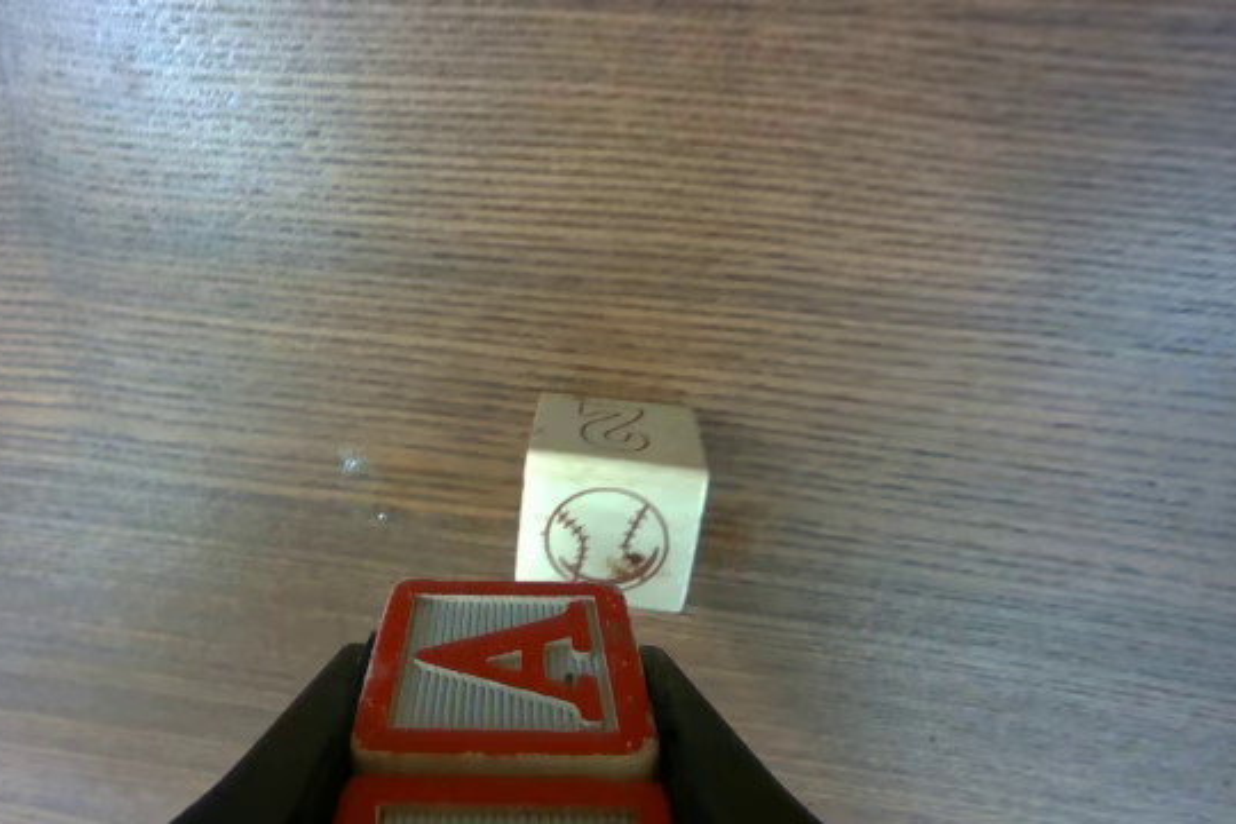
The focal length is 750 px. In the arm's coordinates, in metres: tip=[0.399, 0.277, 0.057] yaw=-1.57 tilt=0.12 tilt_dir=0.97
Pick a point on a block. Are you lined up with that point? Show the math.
Block: pixel (614, 500)
Spot straight below the gripper: (528, 546)
Gap right in the image ≈ 0.014 m
Gap up in the image ≈ 0.009 m
Image right, in the arm's axes = (cos(yaw), sin(yaw)) = (cos(-1.57), sin(-1.57)) = (0.001, -1.000)
Image up, in the arm's axes = (-sin(yaw), cos(yaw)) = (1.000, 0.001)
Move = gap right × image right + gap up × image up = 0.014 × (0.001, -1.000) + 0.009 × (1.000, 0.001) = (0.009, -0.014) m
Goal = tip + move = (0.399, 0.277) + (0.009, -0.014) = (0.408, 0.263) m
Distance to move = √(0.009² + (-0.014)²) = 0.017 m
Lined up (within 0.02 m)? 0.017 < 0.02, so yes
